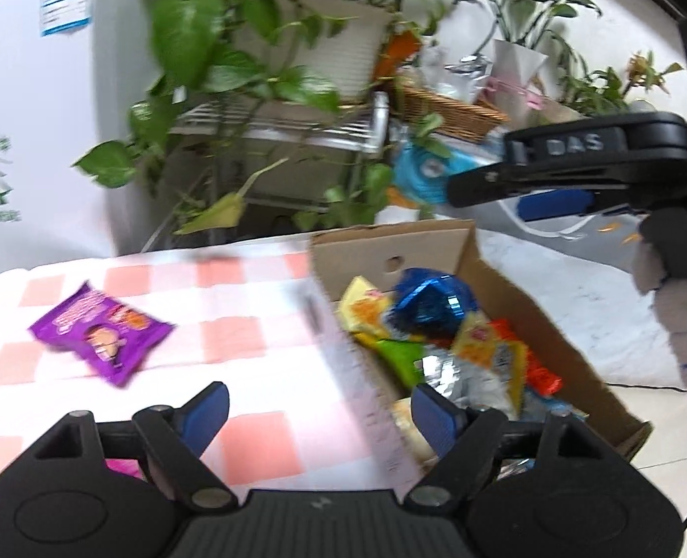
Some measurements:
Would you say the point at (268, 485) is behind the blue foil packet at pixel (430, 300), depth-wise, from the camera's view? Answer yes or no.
no
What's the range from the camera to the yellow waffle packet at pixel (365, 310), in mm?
320
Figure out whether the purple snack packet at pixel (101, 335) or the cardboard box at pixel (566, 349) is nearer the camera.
purple snack packet
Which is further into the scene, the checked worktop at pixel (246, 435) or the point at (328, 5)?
point at (328, 5)
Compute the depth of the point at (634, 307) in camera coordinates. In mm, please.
597
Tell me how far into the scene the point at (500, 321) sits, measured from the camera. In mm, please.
361
